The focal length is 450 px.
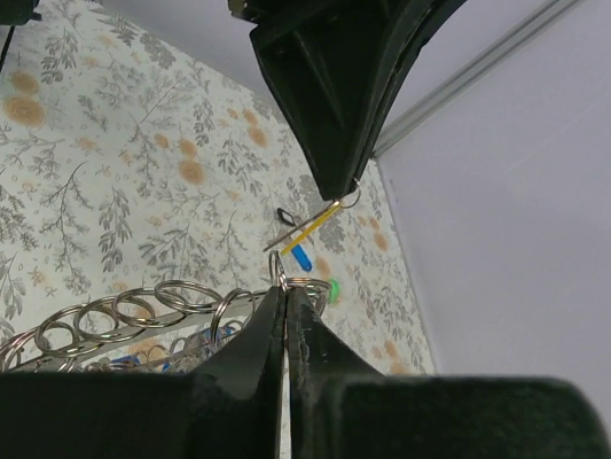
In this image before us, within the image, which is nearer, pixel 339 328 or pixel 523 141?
pixel 339 328

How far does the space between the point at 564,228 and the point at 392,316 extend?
30.1cm

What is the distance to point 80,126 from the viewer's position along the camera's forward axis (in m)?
0.506

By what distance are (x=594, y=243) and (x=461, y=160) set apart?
29.5cm

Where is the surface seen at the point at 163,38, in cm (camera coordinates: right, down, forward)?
(-23.9, -32.0, 74.8)

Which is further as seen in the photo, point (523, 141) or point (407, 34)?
point (523, 141)

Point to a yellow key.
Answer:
[313, 227]

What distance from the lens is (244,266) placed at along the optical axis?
57.7cm

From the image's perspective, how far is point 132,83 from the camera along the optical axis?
60.0 cm

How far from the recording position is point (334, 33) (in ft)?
0.655

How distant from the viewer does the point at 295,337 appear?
101mm

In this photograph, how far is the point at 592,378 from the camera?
2.059 feet

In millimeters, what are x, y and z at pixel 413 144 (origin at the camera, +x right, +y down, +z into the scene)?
(235, -187, 996)

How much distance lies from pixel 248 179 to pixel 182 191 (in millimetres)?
128

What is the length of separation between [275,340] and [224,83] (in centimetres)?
72.0

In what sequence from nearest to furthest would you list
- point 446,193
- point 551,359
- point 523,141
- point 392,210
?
1. point 551,359
2. point 523,141
3. point 446,193
4. point 392,210

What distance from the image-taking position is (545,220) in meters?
0.736

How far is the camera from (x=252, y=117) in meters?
0.760
